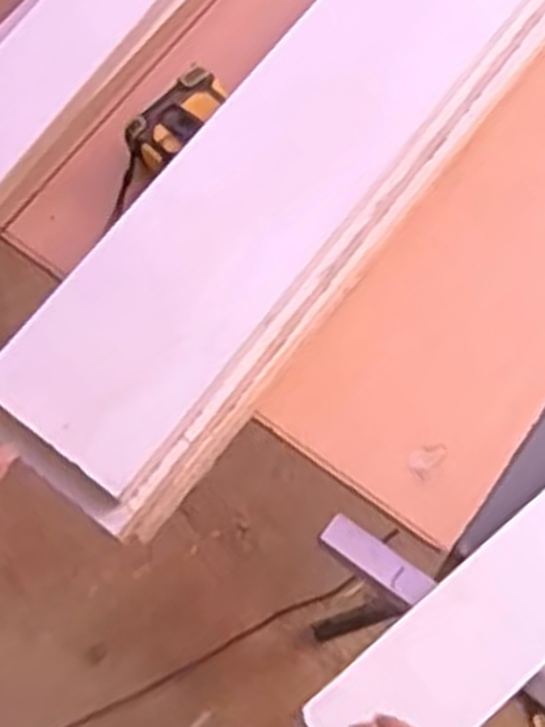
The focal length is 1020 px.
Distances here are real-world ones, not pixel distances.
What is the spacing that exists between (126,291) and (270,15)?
0.32 metres

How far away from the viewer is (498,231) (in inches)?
28.23

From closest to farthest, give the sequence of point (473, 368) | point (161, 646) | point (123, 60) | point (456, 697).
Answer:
point (456, 697) < point (473, 368) < point (123, 60) < point (161, 646)

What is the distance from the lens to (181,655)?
56.19 inches

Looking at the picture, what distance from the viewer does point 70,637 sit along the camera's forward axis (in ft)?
4.74

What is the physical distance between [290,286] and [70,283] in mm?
141

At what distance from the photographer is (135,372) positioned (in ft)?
2.06

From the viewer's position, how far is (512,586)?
63.1 centimetres

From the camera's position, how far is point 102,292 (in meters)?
0.65

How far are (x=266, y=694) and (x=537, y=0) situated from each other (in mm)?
1002

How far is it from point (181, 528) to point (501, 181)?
951 mm

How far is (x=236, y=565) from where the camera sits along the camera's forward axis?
59.69 inches

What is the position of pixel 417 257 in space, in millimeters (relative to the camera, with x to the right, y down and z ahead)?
(103, -76, 716)

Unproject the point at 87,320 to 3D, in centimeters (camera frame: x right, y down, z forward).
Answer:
(-11.7, -2.8, 64.6)

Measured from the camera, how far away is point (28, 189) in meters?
0.76

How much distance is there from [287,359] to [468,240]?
157 mm

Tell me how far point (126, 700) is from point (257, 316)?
2.996ft

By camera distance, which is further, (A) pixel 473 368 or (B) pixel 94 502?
(A) pixel 473 368

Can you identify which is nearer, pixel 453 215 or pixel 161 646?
pixel 453 215

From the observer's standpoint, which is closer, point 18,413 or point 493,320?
point 18,413

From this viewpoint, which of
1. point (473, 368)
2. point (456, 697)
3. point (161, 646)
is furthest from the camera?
point (161, 646)

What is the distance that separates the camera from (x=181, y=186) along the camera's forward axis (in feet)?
2.21

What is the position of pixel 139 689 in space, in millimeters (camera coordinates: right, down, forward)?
(-176, 430, 1407)
